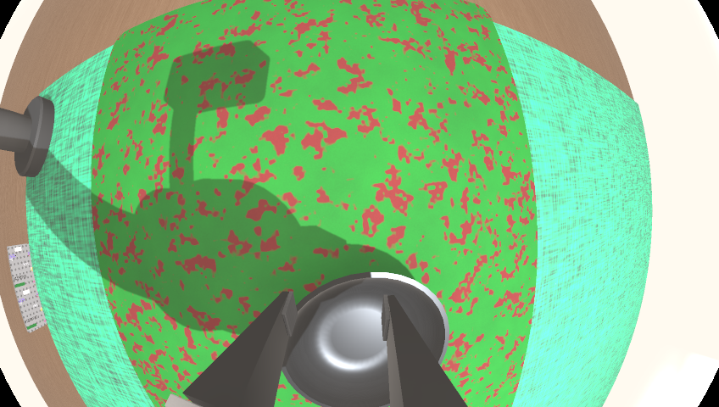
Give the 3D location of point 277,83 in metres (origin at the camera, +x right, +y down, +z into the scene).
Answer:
(-0.053, -0.078, 0.141)

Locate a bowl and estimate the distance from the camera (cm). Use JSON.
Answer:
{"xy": [351, 338], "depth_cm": 14.4}

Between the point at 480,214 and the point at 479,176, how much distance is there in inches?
1.07

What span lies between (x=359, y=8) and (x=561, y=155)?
23.2 cm

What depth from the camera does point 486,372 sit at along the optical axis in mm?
168

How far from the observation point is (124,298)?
11.8 cm

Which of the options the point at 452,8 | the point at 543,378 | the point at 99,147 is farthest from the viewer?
the point at 543,378

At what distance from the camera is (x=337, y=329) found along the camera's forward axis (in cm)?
14.3

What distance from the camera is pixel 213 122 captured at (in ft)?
0.439

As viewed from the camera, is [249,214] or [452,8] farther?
[452,8]

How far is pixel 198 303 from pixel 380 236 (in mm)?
131

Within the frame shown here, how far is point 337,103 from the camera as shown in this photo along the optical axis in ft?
0.484

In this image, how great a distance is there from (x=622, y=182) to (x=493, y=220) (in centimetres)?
31.2

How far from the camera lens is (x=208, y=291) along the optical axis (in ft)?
0.435

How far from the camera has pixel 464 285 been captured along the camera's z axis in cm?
16.2

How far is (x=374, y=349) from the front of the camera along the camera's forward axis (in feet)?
0.481

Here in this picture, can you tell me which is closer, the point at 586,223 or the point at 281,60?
the point at 281,60

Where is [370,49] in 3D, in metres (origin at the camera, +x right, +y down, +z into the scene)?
(0.008, -0.109, 0.151)
